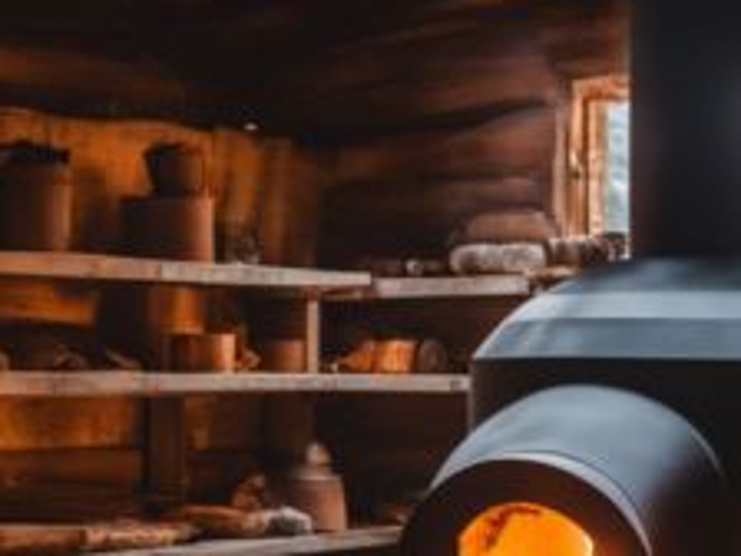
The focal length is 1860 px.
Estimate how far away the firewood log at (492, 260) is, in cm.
669.5
